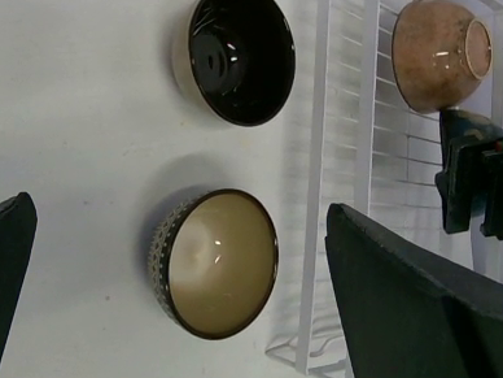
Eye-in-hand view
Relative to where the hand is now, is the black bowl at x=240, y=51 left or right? Easy: right.
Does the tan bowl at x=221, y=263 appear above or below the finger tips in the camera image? The tan bowl at x=221, y=263 appears below the finger tips in the camera image.
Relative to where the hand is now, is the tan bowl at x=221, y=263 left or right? Easy: right.
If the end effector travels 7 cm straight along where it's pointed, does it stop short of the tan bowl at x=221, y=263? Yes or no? yes
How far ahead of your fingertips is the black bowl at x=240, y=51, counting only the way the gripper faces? Approx. 0.267 m.
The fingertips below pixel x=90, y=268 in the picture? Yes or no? No.
